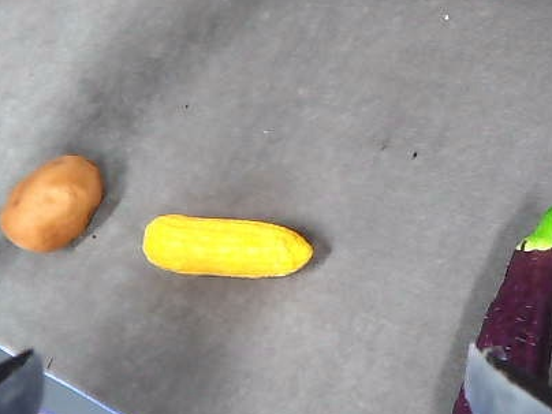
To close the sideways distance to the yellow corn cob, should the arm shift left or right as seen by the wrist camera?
left
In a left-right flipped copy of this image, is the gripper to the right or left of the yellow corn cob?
left
